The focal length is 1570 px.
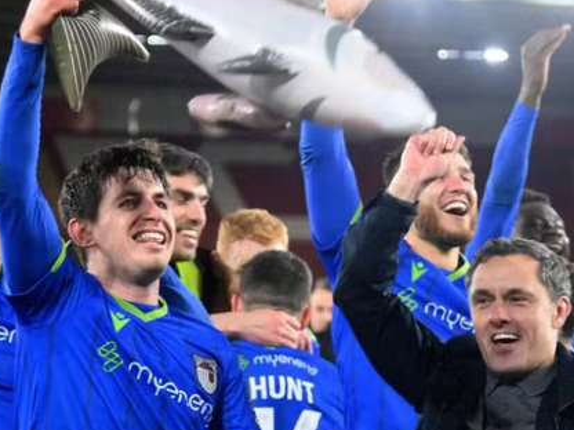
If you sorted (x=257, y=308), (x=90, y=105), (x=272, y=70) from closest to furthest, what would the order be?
1. (x=272, y=70)
2. (x=257, y=308)
3. (x=90, y=105)

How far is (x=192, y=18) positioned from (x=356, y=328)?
1278mm

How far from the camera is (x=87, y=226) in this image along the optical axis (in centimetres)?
353

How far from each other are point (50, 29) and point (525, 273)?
1.37 meters

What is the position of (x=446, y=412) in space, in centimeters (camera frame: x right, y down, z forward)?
(39, 49, 391)

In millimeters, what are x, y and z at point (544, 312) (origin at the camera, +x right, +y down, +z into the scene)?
(628, 239, 3892)

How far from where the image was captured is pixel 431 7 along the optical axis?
25590 mm

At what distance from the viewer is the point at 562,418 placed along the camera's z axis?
3.77 metres

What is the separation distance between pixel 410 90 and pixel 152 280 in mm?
820

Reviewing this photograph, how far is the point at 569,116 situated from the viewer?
96.4 feet

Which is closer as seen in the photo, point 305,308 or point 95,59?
point 95,59

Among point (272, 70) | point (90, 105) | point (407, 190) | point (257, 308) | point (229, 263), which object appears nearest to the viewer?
point (272, 70)

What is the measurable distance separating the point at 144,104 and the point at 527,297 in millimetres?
23827

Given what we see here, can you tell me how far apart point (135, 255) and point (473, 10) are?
912 inches

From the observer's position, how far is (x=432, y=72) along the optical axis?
2702cm

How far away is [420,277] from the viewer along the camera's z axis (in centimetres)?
481

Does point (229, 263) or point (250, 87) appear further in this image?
point (229, 263)

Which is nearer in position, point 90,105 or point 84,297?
point 84,297

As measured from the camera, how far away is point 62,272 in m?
3.43

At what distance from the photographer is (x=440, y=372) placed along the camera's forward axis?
401cm

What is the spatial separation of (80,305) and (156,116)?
24100mm

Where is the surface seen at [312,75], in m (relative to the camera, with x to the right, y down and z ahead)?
(0.05, -0.26, 2.95)

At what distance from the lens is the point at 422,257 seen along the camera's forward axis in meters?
4.87
